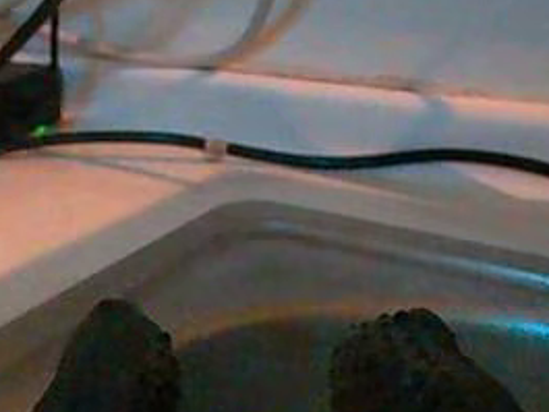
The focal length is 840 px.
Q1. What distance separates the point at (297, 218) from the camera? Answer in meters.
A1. 0.309 m

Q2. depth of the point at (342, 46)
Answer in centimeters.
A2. 37.9 cm

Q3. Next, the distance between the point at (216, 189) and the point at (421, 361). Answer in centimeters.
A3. 25.1 cm

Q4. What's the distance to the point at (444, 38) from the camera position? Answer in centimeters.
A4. 35.5 cm

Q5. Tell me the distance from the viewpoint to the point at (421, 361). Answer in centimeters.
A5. 9.0 cm

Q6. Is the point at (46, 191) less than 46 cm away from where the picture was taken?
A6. yes

